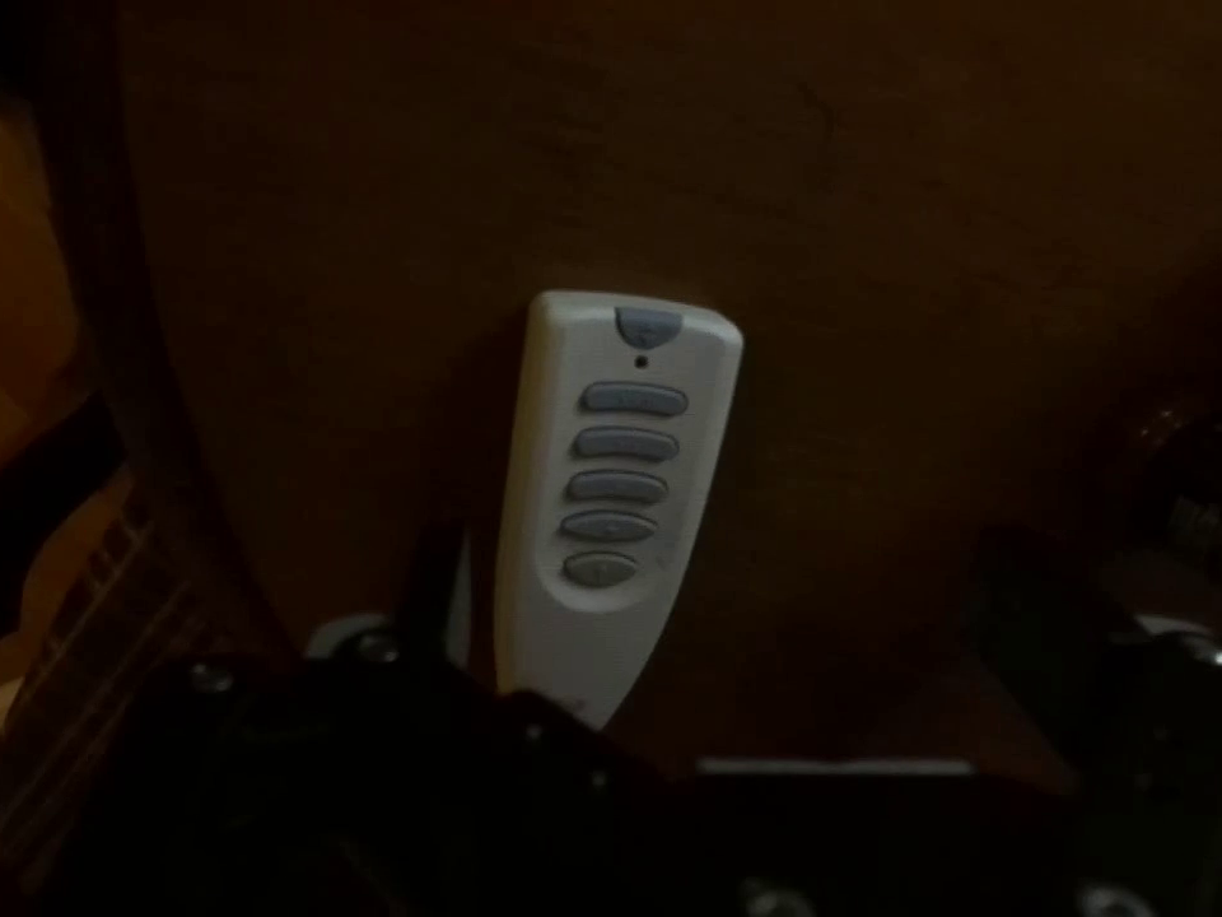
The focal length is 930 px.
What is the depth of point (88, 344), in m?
0.21
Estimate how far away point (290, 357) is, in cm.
21.9
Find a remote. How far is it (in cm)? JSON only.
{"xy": [624, 497], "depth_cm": 22.8}
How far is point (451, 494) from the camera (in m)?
0.24
